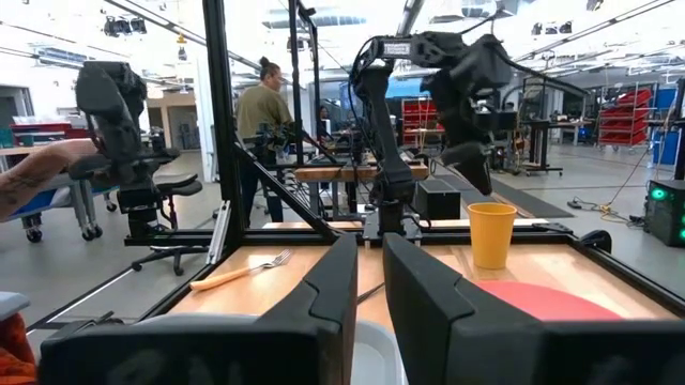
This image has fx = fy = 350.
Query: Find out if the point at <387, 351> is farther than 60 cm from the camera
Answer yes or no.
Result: no
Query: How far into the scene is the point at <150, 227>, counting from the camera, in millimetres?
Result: Roughly 872 mm.
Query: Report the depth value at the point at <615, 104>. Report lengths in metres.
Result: Estimated at 5.456 m.
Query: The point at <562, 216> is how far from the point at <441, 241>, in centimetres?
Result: They're about 381.2 cm apart.
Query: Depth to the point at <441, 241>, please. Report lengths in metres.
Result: Looks like 0.775 m.
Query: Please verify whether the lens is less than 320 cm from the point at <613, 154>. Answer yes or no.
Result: no
